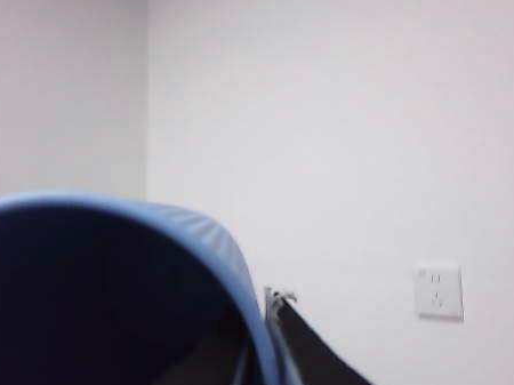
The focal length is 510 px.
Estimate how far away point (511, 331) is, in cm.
88.4
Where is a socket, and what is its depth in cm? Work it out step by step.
Position in the image: (438, 293)
Opposite edges: (437, 266), (439, 319)
Size in pixels = √((439 - 437)² + (319 - 266)²) = 53 px
Physical size ≈ 9.7 cm
Distance from the camera = focal length × physical size / size in pixels = 510 × 9.7 / 53 = 93.3 cm
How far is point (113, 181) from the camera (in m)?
1.184
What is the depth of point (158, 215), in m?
0.102
